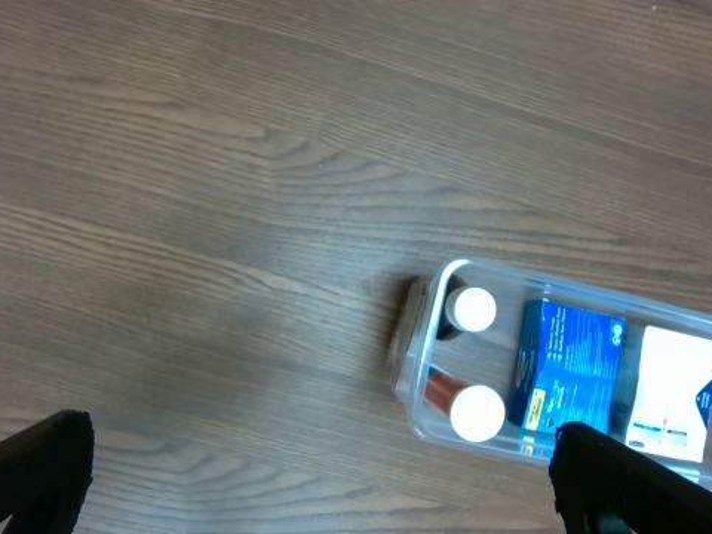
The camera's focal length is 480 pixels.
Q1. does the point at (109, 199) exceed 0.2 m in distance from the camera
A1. Yep.

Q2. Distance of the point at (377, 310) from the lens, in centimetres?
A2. Approximately 43.1 cm.

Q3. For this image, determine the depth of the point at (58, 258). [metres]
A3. Approximately 0.379 m.

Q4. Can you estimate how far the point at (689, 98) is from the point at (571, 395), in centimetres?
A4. Approximately 33.1 cm.

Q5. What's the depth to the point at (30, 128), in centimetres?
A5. Approximately 38.0 cm.

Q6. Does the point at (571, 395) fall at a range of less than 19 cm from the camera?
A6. Nope.

